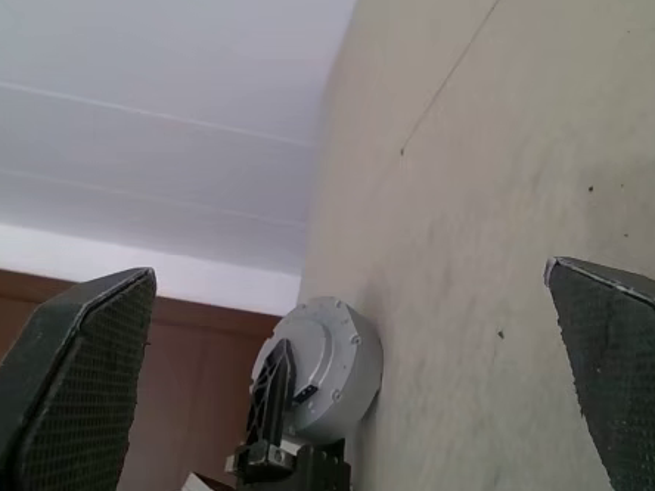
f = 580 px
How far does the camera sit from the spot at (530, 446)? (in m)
0.164 m

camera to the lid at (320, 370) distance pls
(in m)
0.303 m

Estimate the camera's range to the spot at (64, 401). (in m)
0.065 m

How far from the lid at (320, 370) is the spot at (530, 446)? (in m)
0.152 m

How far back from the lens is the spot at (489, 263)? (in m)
0.211 m

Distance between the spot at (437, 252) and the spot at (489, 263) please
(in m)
0.053 m

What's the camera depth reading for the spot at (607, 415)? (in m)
0.085 m

